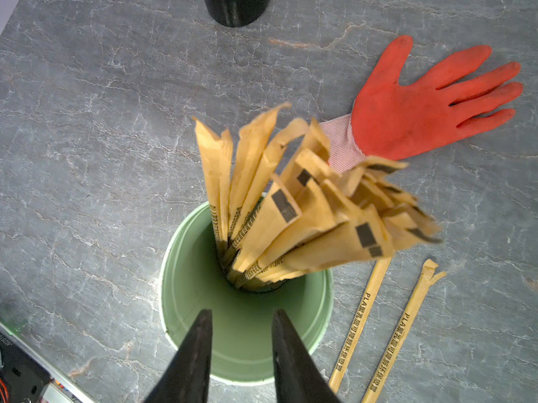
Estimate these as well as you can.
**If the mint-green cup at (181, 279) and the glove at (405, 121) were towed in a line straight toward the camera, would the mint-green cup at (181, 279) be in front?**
yes

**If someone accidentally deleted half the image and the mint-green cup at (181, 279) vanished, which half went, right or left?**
left

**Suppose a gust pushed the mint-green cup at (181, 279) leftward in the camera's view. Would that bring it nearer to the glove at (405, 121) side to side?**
no

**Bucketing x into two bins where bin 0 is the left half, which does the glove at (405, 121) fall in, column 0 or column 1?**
column 1

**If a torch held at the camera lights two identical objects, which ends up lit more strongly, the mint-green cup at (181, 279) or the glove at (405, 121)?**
the mint-green cup

